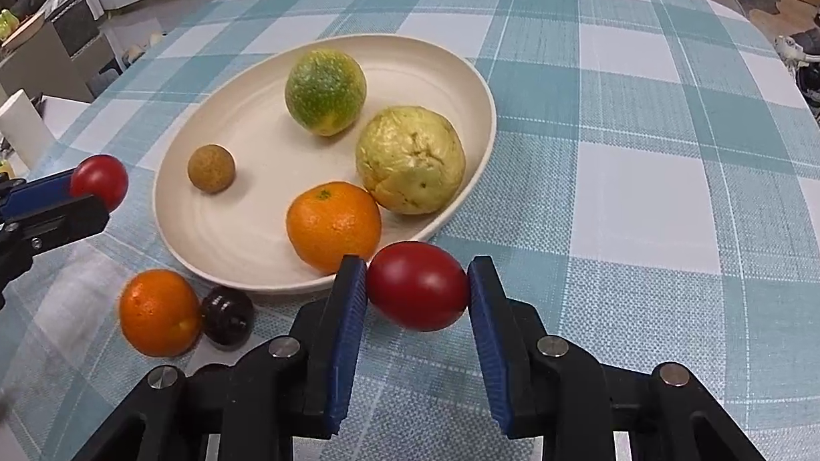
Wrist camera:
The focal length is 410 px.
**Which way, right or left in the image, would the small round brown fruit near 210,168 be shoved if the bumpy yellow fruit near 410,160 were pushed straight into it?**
left

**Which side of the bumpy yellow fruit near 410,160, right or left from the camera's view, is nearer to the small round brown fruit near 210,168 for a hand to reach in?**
left

